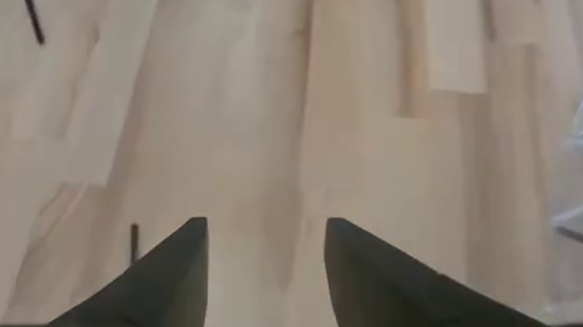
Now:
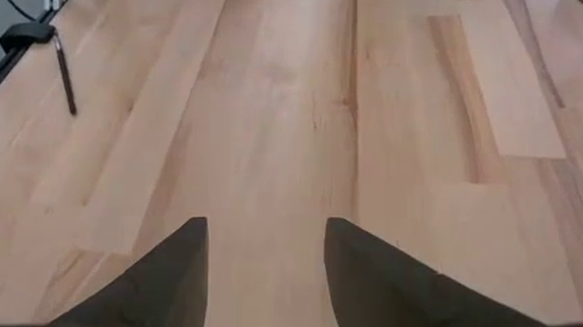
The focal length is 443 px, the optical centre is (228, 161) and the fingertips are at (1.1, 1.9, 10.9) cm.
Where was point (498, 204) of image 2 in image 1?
[421, 139]
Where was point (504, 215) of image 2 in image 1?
[424, 147]
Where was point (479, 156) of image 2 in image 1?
[412, 90]
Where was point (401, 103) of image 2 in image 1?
[351, 36]
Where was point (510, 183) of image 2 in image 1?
[432, 119]
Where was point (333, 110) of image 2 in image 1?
[288, 42]
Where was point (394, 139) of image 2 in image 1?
[341, 74]
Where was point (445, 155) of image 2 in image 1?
[383, 90]
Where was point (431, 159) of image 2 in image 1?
[371, 94]
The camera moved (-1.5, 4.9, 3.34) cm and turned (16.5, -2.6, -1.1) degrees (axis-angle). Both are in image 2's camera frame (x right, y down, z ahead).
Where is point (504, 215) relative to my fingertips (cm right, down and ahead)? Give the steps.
Same point in image 1: (424, 147)
Lens distortion: small
With the camera's turn undone = (424, 147) rotated by (-16.5, 2.6, 1.1) degrees = (455, 283)
Parallax in y = 283 - 215 = 68 px
Pixels from centre = 283 - 161 = 122 px
Depth = (focal length × move down - pixels from centre × move ahead) / parallax = (443 × 4.9 - 122 × 3.34) / 68 = (2170.7 - 407.48) / 68 = 1763.22 / 68 = 25.9 cm
Right of the camera ≈ 16.3 cm
Down from the camera ≈ 3.2 cm
From the fingertips = (right, down, depth) - fingertips = (16.3, 3.2, 25.9) - (1.1, 1.9, 10.9) = (15.2, 1.3, 15.0) cm
Between the fingers? no
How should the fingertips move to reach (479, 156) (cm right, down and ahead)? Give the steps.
Same point in image 1: (412, 90)
Lens distortion: small
With the camera's turn undone = (412, 90) rotated by (-16.5, 2.6, 1.1) degrees = (436, 222)
Parallax in y = 222 - 156 = 66 px
Pixels from centre = 222 - 161 = 61 px
Depth = (focal length × move down - pixels from centre × move ahead) / parallax = (443 × 4.9 - 61 × 3.34) / 66 = (2170.7 - 203.74) / 66 = 1966.96 / 66 = 29.8 cm
Right of the camera = (x - centre x) × depth / focal length = (479 - 228) × 29.8 / 443 = 16.9 cm
Down from the camera = (y - centre y) × depth / focal length = (156 - 161) × 29.8 / 443 = -0.3 cm
From the fingertips = (right, down, depth) - fingertips = (16.9, -0.3, 29.8) - (1.1, 1.9, 10.9) = (15.8, -2.2, 18.9) cm
Between the fingers? no
